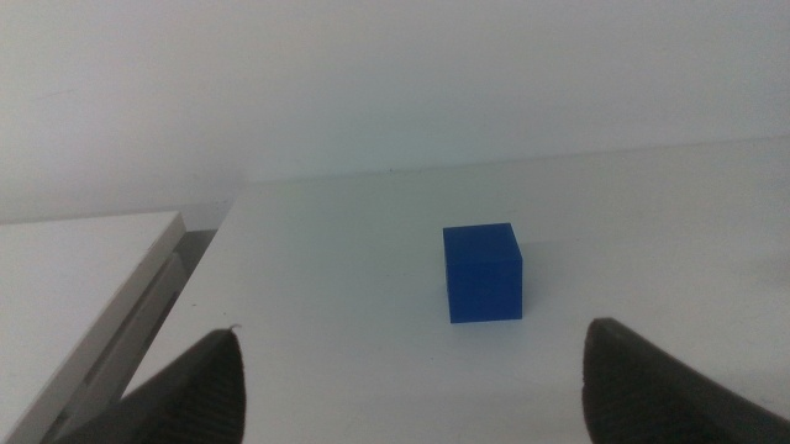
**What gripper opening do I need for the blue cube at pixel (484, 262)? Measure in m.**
0.050 m

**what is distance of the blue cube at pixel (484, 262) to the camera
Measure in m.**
0.369 m

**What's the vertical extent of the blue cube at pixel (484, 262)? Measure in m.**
0.056 m

